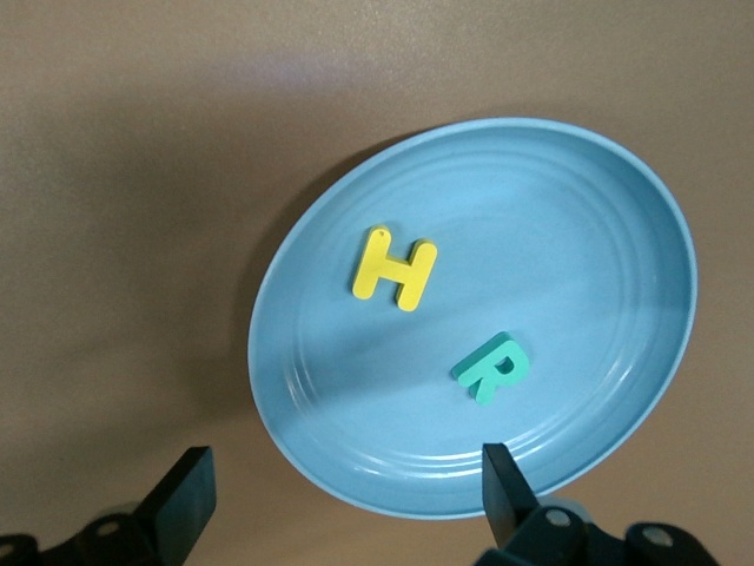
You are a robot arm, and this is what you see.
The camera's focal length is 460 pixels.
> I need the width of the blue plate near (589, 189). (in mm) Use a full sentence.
The blue plate near (589, 189) is approximately 192 mm in width.
